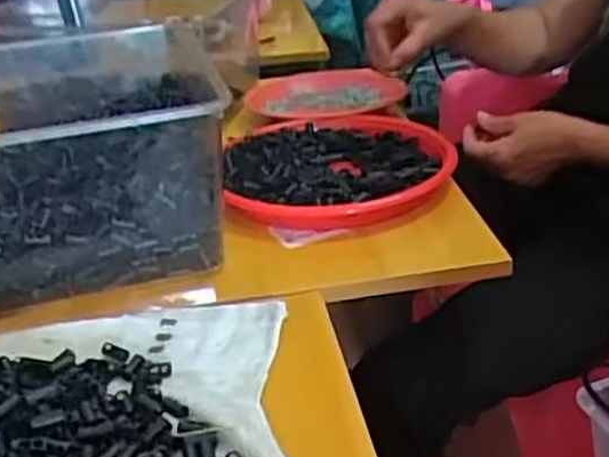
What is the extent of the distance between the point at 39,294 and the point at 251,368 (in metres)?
0.190

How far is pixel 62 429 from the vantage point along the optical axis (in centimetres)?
45.1

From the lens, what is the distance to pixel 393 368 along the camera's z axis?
69.5 centimetres

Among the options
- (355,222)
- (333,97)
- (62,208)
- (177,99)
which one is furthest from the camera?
(333,97)

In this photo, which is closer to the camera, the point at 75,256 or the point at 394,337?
the point at 75,256

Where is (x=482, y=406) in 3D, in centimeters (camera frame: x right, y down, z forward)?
(16.1, 16.1, 70.6)

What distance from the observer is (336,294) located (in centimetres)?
61.2

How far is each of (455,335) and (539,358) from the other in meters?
0.082

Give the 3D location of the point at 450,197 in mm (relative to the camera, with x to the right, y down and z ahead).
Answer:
(133, -29, 715)

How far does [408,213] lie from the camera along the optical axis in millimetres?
692

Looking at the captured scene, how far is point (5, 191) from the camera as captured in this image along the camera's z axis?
769 millimetres

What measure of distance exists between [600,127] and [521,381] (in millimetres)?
274

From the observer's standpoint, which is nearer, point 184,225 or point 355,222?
point 184,225

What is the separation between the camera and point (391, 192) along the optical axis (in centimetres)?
69.9

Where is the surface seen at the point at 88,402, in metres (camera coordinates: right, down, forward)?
(-0.129, 0.105, 0.487)

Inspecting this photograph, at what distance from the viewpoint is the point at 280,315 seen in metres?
0.564

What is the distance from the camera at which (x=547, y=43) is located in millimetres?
984

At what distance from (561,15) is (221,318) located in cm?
63.2

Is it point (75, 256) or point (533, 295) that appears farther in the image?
point (533, 295)

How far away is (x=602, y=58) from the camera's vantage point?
35.29 inches

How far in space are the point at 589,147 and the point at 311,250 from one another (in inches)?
12.70

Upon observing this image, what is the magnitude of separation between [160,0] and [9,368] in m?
1.135

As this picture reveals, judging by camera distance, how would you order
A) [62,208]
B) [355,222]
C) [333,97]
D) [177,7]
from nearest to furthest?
[62,208] < [355,222] < [333,97] < [177,7]
